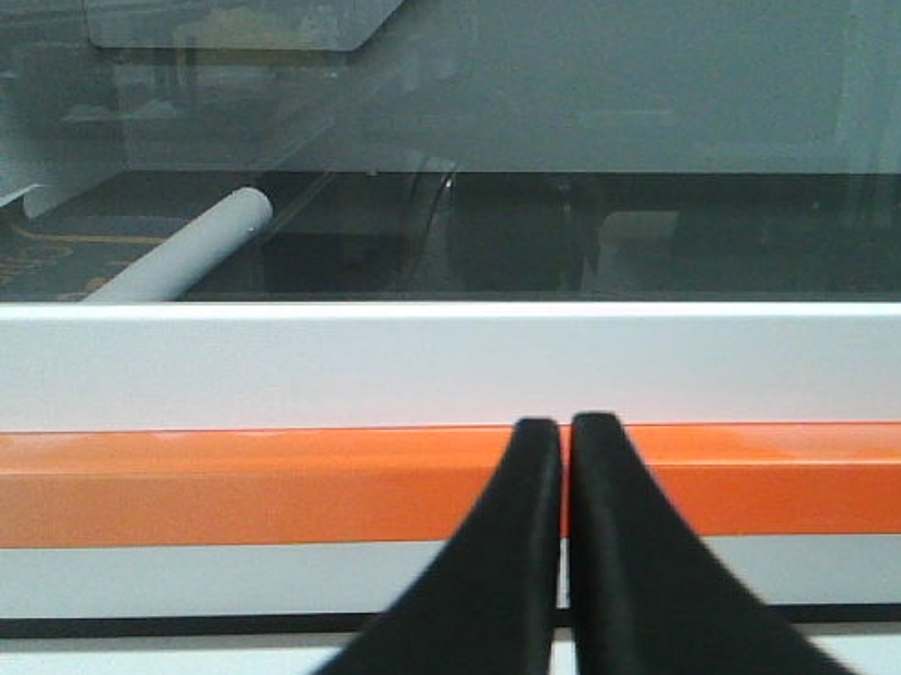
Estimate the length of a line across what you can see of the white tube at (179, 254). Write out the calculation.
Real size ≈ 3.3 cm
Edge pixels: (169, 239), (197, 279)
Size in pixels = sqrt((197 - 169)^2 + (279 - 239)^2) = 49 px
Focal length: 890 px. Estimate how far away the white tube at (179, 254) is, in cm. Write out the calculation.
Distance from the camera = focal length * real size / size in pixels = 890 * 3.3 / 49 = 59.9 cm
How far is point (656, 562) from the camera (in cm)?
8.0
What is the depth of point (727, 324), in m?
0.253
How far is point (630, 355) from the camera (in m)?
0.255
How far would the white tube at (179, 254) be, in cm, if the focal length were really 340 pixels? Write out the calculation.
Distance from the camera = focal length * real size / size in pixels = 340 * 3.3 / 49 = 22.9 cm
